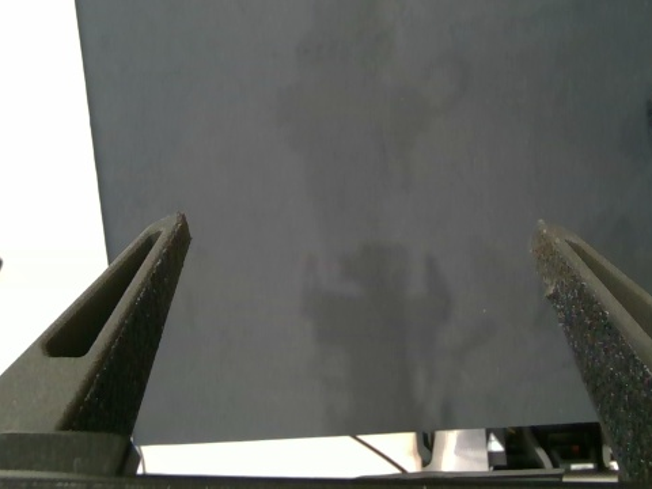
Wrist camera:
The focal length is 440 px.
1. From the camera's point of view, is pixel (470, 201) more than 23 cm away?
Yes
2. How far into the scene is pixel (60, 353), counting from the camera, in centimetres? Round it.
8 cm
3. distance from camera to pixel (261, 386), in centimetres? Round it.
43 cm
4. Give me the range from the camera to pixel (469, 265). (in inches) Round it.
16 in
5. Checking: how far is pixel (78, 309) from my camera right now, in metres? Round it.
0.08 m
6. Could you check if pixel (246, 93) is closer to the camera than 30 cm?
No
